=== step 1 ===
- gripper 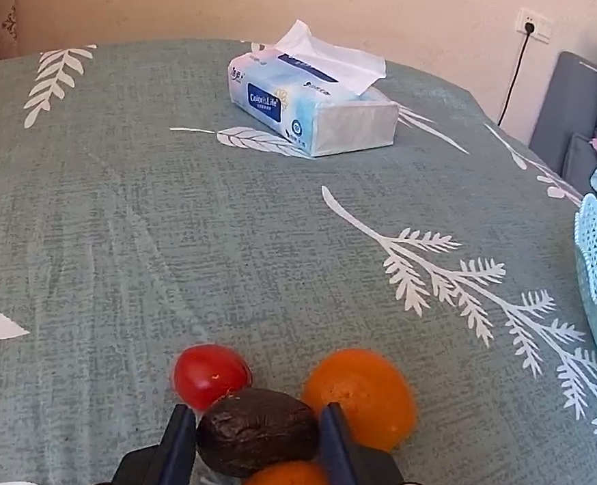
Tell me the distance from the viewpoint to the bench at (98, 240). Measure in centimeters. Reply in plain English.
About 20.5 centimetres.

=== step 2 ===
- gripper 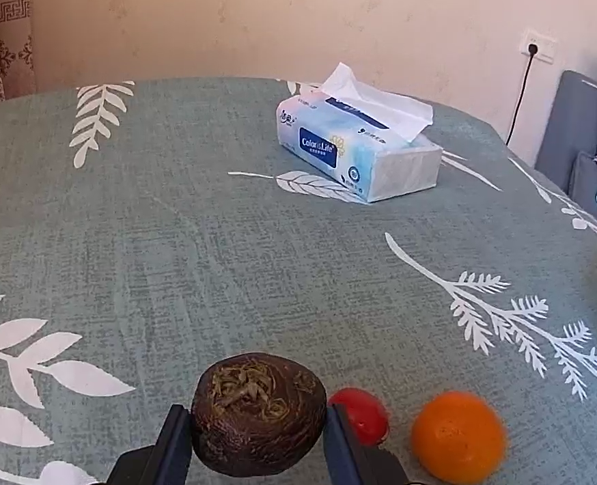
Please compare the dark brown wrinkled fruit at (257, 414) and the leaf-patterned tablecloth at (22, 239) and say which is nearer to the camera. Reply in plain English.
The dark brown wrinkled fruit is closer.

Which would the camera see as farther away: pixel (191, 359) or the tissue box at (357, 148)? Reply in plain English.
The farther one is the tissue box at (357, 148).

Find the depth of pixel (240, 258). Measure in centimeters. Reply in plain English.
It's about 24.7 centimetres away.

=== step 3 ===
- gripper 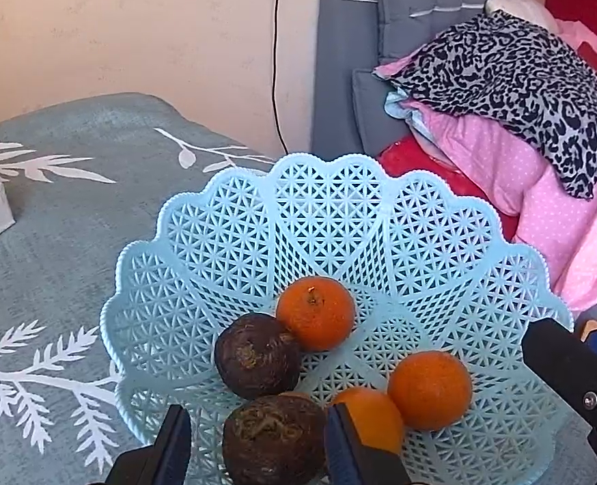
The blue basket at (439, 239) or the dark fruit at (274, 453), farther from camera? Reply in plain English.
I think the blue basket.

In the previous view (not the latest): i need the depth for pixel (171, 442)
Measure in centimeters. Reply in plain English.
It's 9.3 centimetres away.

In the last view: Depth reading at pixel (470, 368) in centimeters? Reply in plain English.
Around 19.9 centimetres.

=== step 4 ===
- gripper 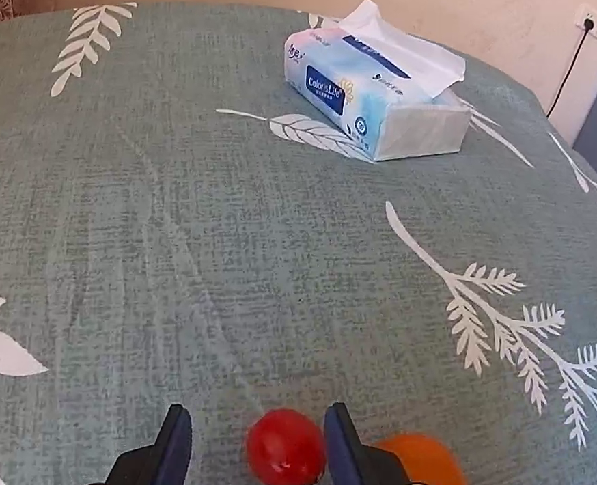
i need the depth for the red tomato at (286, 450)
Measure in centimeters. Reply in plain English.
The camera is 11.8 centimetres from the red tomato at (286, 450).

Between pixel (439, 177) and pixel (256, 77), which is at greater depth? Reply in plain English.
The farther one is pixel (256, 77).

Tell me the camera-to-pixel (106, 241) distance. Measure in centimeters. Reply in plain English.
Depth: 18.4 centimetres.

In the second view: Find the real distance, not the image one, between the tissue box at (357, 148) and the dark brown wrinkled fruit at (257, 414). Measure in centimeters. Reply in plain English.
I get 24.5 centimetres.

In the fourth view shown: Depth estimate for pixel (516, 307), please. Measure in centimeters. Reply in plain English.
Somewhere near 21.2 centimetres.

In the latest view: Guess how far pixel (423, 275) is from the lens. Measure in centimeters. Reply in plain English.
It's about 21.1 centimetres away.

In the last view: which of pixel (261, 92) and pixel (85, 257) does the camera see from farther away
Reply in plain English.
It's pixel (261, 92).

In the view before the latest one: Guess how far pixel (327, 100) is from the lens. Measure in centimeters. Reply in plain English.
It's 152.0 centimetres away.

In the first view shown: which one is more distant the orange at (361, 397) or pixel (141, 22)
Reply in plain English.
I'd go with pixel (141, 22).

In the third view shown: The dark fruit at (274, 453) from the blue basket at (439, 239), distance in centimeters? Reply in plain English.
Approximately 16.8 centimetres.

